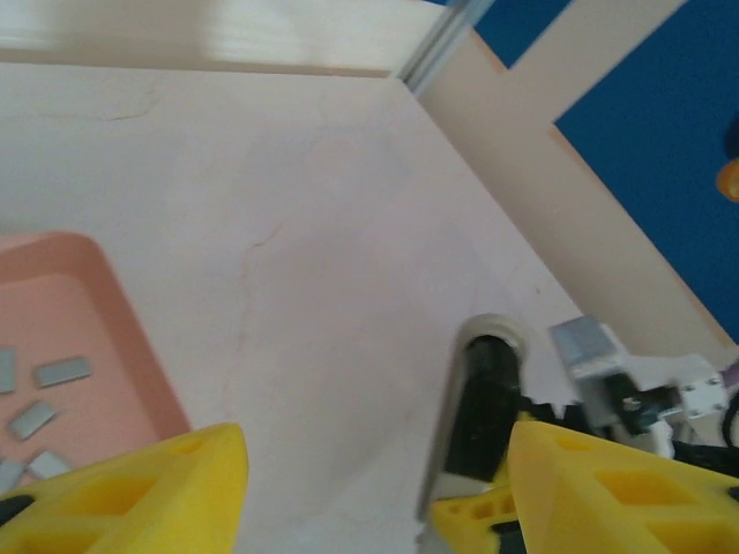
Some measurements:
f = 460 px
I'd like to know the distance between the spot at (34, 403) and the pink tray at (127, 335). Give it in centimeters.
around 6.2cm
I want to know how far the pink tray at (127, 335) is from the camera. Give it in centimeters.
around 29.5cm
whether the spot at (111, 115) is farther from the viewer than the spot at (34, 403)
yes
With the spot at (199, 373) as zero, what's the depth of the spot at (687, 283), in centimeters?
around 31.8cm
